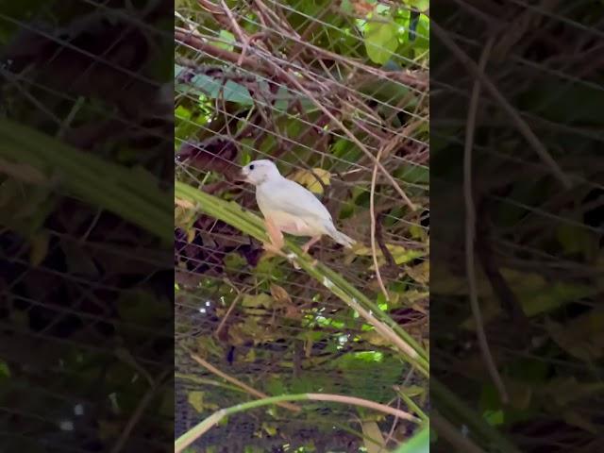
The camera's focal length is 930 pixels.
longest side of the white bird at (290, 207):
0.114 m
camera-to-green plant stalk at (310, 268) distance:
0.810 m
